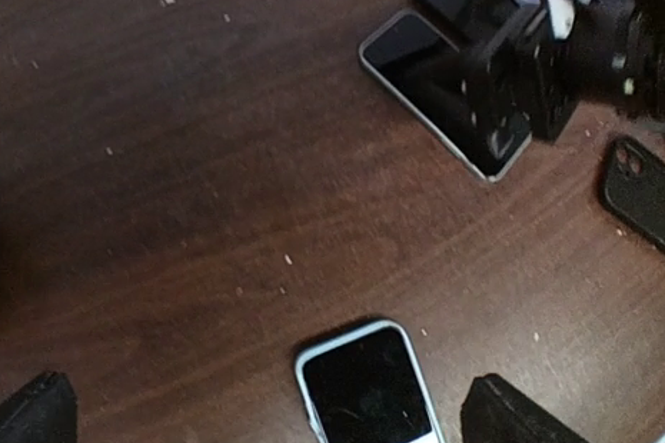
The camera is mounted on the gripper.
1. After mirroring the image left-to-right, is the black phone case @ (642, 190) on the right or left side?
left
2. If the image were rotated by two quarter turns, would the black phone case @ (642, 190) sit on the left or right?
left
